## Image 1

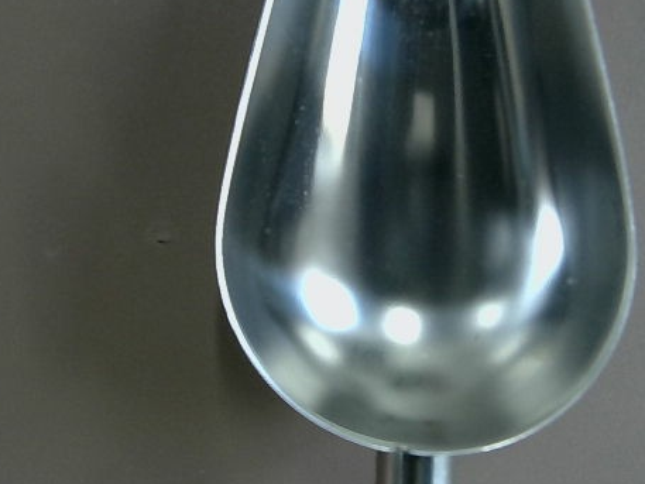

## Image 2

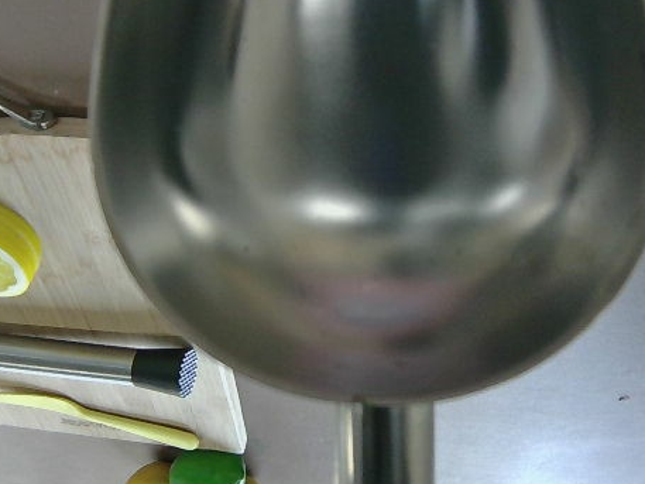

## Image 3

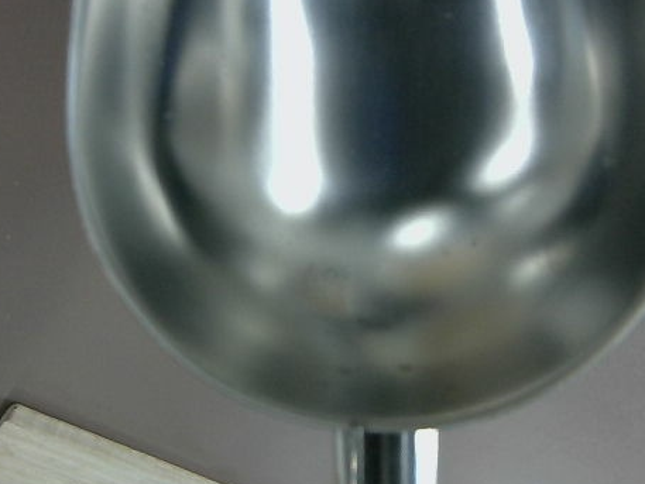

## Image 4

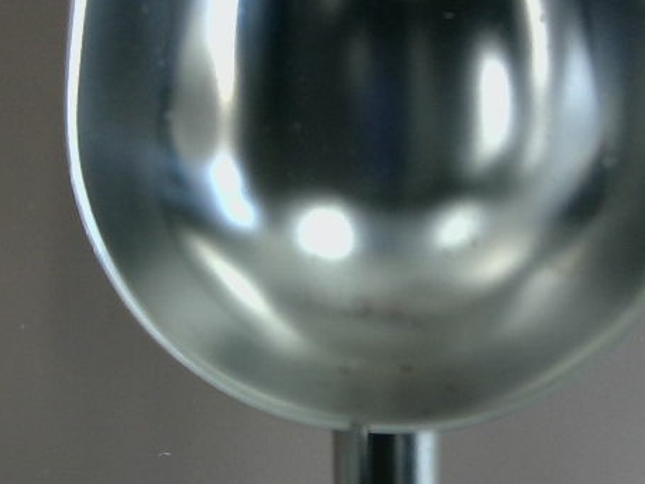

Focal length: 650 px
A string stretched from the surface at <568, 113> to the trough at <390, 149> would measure 31 millimetres.
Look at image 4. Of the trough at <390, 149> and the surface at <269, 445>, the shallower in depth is the trough at <390, 149>.
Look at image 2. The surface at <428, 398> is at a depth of 94 millimetres.
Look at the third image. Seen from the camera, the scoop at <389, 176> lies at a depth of 90 millimetres.
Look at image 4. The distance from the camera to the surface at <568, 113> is 110 millimetres.
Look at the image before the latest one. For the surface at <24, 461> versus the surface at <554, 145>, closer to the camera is the surface at <554, 145>.
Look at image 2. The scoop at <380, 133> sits 91 millimetres from the camera.
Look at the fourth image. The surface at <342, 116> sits 109 millimetres from the camera.
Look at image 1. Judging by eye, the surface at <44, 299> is 194 millimetres from the camera.
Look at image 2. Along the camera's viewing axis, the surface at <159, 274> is 97 millimetres out.
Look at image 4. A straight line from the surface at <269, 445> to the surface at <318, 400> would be 271 millimetres long.
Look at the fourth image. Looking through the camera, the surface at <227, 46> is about 107 millimetres away.
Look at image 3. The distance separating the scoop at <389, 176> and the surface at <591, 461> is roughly 519 millimetres.
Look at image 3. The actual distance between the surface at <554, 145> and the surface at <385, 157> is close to 25 millimetres.
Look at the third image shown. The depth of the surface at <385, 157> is 90 millimetres.
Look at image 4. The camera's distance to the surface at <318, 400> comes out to 101 millimetres.
